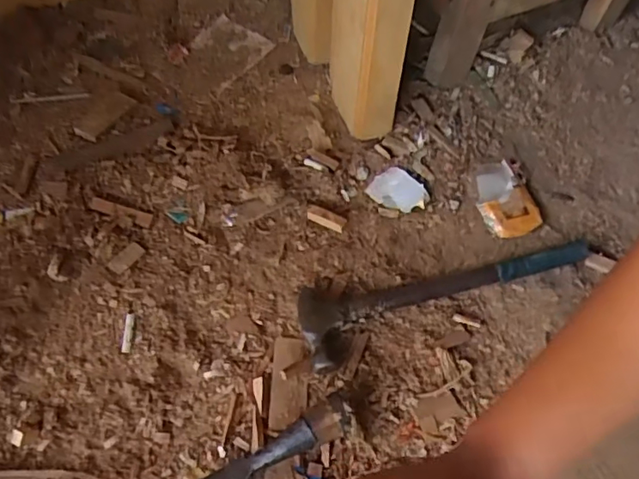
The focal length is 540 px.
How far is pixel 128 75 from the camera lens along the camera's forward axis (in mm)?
852

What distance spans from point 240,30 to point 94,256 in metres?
0.48

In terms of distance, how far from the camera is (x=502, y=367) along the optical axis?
0.58 metres

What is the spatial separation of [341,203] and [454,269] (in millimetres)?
164

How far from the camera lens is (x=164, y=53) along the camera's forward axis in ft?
2.88

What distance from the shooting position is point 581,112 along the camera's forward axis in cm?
79.1

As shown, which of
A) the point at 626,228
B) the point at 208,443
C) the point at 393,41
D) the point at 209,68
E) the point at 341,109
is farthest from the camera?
the point at 209,68

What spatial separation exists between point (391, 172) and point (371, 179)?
2.8 centimetres

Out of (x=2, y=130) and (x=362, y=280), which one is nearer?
(x=362, y=280)

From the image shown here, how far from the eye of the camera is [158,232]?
68.4 cm

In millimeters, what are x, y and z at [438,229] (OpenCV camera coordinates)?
(147, -12, 672)

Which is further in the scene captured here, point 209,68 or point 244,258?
point 209,68

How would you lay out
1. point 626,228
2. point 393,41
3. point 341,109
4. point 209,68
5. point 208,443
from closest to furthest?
point 208,443, point 393,41, point 626,228, point 341,109, point 209,68

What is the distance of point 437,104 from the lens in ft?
2.52

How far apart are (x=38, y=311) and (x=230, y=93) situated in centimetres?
40.4

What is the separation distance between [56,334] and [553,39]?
812 mm

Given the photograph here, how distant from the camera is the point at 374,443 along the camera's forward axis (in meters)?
0.53

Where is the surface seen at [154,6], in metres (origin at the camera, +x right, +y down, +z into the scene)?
(-0.298, -0.420, 0.981)

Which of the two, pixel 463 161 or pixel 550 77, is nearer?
pixel 463 161

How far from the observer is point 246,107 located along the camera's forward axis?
2.624 ft

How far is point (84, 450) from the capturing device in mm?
536

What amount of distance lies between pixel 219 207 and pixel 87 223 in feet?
0.54

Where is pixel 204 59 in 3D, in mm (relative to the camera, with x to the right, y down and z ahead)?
(-184, -289, 875)
